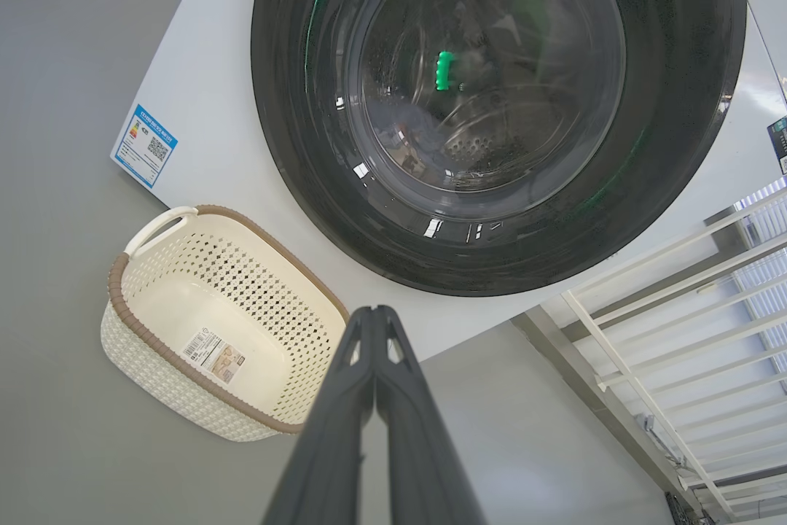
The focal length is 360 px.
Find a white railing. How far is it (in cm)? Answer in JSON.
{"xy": [734, 334], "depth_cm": 135.5}
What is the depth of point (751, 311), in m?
1.274
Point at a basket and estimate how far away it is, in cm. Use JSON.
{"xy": [159, 288], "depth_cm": 47.7}
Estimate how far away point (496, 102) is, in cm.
39.9
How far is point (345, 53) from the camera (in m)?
0.384
